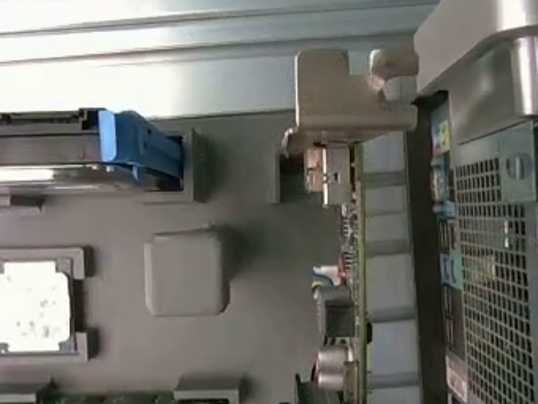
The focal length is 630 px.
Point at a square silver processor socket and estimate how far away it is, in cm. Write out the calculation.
Position in the image: (32, 295)
Opposite edges: (35, 249), (39, 360)
Apparent size = √((39 − 35)² + (360 − 249)²) = 111 px
Physical size ≈ 6.2 cm
Distance from the camera = focal length × physical size ÷ apparent size = 630 × 6.2 ÷ 111 = 35.2 cm
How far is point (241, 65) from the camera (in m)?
0.355
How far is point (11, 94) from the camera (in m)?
0.358
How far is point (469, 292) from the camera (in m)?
0.299
